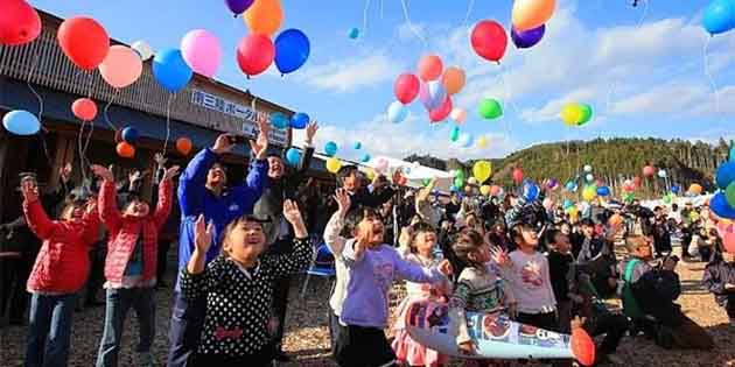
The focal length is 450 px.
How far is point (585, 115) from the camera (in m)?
7.617
